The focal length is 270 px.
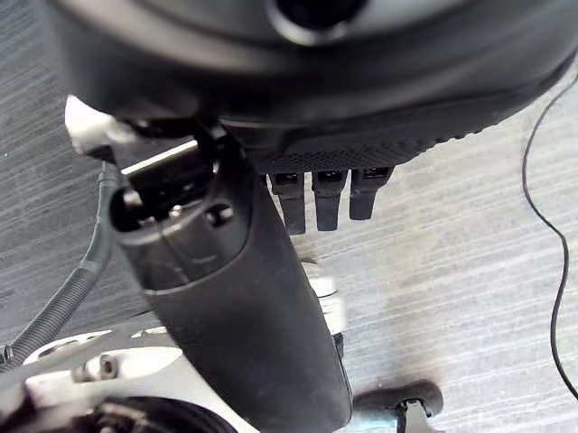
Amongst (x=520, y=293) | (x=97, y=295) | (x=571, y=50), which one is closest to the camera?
(x=571, y=50)

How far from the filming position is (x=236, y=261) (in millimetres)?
66

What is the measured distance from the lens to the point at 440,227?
0.558m

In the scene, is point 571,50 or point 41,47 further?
point 41,47

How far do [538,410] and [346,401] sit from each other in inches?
26.86

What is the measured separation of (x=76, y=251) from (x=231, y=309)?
0.842m

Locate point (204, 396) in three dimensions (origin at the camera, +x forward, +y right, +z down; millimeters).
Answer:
(119, -37, 75)

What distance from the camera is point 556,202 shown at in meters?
0.527

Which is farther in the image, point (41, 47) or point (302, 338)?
point (41, 47)

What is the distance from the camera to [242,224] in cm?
6.6

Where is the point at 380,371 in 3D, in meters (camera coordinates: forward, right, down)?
(0.576, 0.192, 0.308)

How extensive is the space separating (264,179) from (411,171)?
54.2cm

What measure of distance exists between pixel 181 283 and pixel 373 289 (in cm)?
56.6

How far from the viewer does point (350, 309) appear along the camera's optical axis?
0.585 m

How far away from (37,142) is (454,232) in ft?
3.478

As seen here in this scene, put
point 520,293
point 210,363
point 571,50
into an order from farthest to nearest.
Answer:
point 520,293 → point 210,363 → point 571,50

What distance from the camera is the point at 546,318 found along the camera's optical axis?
529mm

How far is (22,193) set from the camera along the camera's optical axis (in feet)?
2.450

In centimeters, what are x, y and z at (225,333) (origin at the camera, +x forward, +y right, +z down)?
(7.2, -1.7, 2.9)

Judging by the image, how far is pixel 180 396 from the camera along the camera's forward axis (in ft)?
0.389

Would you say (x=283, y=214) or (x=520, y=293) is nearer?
(x=283, y=214)

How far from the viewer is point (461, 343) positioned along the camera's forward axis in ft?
1.812

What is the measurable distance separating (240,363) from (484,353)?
2.143ft
